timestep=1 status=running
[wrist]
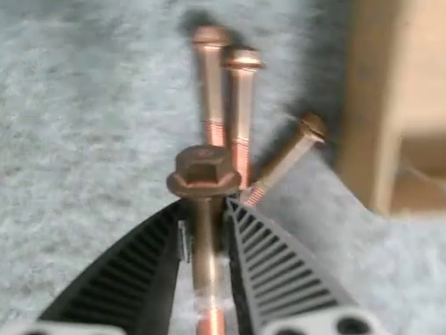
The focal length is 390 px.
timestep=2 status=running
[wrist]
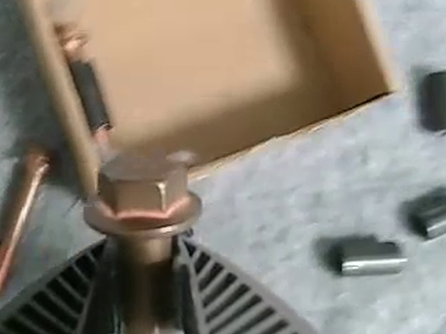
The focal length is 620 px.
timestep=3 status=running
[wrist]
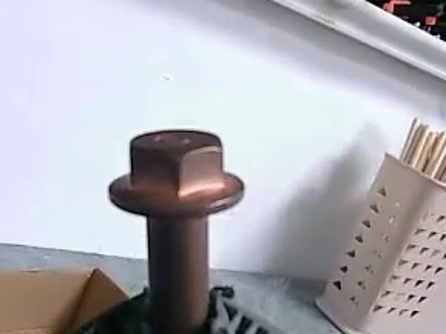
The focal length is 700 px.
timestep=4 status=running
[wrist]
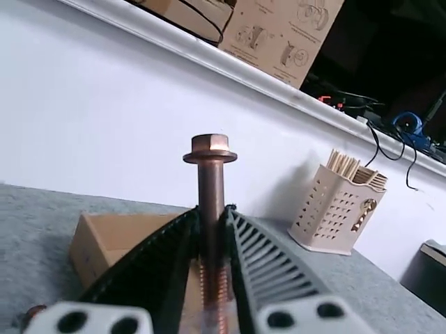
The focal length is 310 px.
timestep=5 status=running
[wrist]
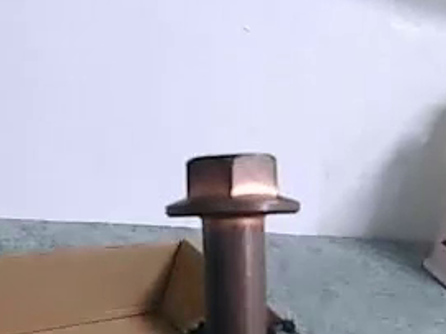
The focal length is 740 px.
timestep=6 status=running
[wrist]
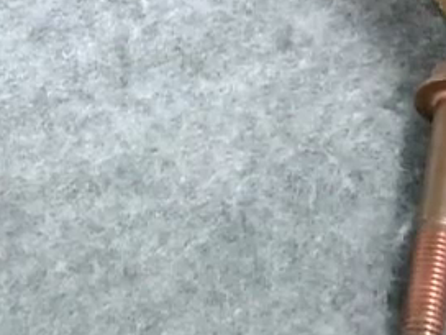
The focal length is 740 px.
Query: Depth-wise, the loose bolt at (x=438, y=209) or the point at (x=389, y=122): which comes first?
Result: the loose bolt at (x=438, y=209)
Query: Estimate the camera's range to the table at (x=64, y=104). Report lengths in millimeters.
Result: 216 mm
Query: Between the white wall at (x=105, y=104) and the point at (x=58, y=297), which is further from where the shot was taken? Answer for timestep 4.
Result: the white wall at (x=105, y=104)
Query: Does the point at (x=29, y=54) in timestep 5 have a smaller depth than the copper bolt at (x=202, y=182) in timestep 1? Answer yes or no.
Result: no
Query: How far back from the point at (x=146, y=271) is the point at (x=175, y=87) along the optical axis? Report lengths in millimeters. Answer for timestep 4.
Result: 392 mm
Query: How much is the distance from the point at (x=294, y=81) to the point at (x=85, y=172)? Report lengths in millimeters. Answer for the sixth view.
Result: 64 mm
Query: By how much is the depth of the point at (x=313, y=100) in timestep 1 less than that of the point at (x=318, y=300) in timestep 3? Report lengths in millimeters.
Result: 474 mm
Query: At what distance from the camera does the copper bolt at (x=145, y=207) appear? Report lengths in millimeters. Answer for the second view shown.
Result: 110 mm
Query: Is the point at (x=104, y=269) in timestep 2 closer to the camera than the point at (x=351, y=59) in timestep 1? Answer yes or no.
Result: yes
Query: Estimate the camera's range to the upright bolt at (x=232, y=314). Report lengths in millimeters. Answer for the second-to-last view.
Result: 119 mm
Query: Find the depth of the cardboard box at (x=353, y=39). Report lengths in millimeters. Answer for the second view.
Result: 321 mm
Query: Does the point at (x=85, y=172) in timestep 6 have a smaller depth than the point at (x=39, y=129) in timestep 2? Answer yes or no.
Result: yes
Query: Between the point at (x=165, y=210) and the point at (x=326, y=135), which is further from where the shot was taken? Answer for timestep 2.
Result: the point at (x=326, y=135)
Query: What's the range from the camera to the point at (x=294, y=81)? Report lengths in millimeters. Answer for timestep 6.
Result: 213 mm
